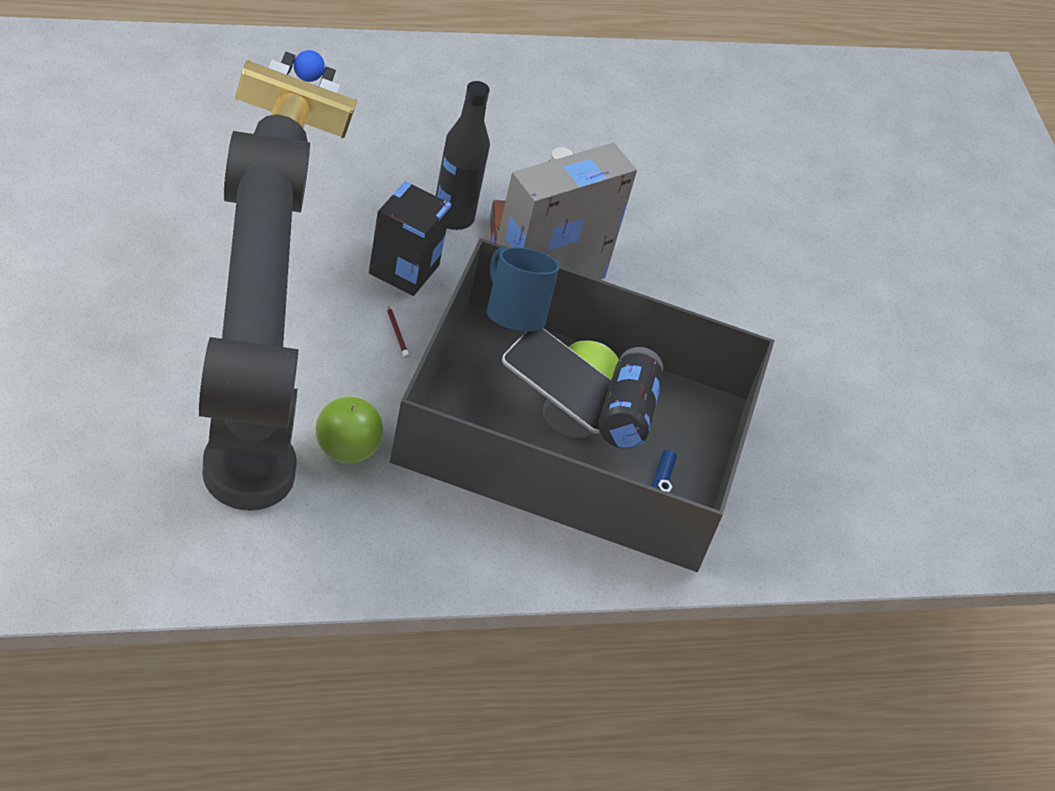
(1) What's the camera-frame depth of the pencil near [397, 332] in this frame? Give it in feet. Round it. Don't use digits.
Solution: eight feet
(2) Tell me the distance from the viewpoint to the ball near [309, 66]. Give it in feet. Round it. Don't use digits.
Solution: seven feet
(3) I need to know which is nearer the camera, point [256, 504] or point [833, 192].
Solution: point [256, 504]
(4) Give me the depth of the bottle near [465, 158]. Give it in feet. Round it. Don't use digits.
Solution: eight feet
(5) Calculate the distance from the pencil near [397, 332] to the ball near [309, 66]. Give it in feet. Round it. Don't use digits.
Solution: one foot
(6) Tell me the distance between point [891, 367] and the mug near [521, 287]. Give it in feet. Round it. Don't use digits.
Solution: two feet
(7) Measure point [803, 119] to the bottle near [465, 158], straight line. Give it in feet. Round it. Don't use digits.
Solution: two feet
